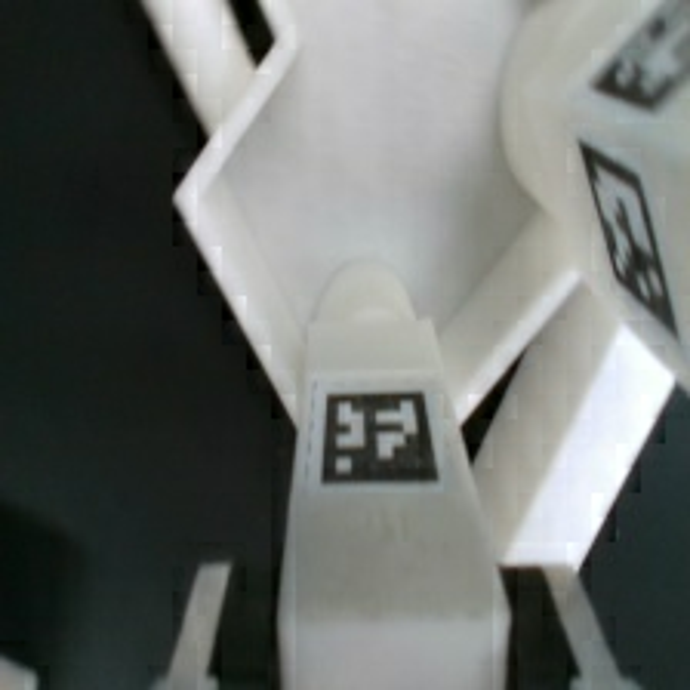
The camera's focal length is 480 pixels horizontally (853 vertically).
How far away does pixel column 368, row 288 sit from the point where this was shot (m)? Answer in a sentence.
The camera is separated from pixel column 368, row 288 by 0.143 metres.
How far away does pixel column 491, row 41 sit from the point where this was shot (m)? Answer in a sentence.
The camera is separated from pixel column 491, row 41 by 0.139 metres.
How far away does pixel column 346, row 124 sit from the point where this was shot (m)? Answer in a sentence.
The camera is separated from pixel column 346, row 124 by 0.140 metres.
